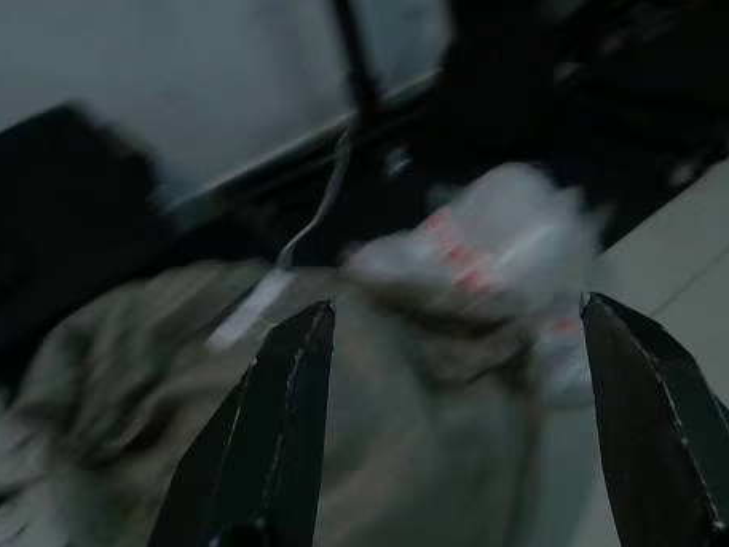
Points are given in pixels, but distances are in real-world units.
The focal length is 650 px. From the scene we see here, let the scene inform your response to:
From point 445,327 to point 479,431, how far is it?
5.49 inches

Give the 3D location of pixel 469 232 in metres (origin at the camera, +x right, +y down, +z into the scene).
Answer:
(0.185, -0.073, 1.141)

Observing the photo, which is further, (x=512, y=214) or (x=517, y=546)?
(x=512, y=214)

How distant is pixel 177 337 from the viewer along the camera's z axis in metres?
0.768

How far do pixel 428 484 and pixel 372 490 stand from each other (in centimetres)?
5.9

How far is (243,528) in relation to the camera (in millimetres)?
68

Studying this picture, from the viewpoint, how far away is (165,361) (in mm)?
760

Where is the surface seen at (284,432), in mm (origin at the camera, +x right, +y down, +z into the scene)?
(-9, 19, 80)

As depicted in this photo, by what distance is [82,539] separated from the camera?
605 millimetres

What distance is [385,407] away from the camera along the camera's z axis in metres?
0.706

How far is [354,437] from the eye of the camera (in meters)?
0.695

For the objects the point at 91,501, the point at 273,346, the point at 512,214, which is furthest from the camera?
the point at 512,214

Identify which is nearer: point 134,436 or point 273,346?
point 273,346

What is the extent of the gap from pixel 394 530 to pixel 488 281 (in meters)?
0.475

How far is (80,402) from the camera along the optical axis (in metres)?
0.734

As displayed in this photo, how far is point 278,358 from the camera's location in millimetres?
94

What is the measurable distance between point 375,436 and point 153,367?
10.25 inches

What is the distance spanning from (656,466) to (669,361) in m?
0.014

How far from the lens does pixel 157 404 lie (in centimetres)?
73.3

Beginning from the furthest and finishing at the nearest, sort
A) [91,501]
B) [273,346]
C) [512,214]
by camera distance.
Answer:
[512,214], [91,501], [273,346]

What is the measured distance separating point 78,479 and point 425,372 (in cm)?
36.7

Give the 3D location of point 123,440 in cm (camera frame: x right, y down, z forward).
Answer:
(-25.2, 17.5, 71.4)
